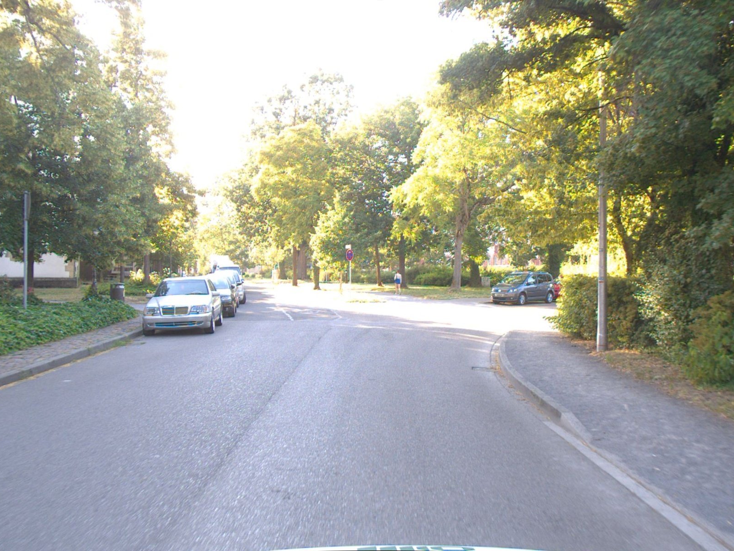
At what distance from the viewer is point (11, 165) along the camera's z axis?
21933mm

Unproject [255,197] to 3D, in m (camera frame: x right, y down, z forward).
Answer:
(-9.35, -6.24, 62.44)

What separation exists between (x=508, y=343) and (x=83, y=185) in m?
14.4

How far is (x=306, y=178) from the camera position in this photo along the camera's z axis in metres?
65.5

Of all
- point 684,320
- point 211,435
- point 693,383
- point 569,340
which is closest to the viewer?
point 211,435

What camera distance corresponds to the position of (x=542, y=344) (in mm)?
15641

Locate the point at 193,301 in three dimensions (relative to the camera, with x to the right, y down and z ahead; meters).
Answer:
(-4.40, 0.64, 18.83)

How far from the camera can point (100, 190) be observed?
22929 millimetres

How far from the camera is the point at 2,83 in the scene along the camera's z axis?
15.9m

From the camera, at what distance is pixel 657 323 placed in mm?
12348

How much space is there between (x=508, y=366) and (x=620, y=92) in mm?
5495

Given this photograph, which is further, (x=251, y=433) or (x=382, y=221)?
(x=382, y=221)

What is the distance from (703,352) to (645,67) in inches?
139

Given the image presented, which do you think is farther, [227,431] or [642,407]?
[642,407]

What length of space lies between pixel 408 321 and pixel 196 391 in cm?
1430

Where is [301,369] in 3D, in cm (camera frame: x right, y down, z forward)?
(-104, 143, 1185)

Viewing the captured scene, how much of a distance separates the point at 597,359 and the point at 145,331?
37.9 feet

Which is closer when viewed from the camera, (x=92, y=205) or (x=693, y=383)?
(x=693, y=383)

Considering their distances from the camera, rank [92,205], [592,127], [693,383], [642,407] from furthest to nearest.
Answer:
[92,205] → [592,127] → [693,383] → [642,407]

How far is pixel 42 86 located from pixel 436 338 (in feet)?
34.3

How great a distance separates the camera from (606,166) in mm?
9800

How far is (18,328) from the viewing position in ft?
47.3

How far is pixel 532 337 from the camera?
1756 cm
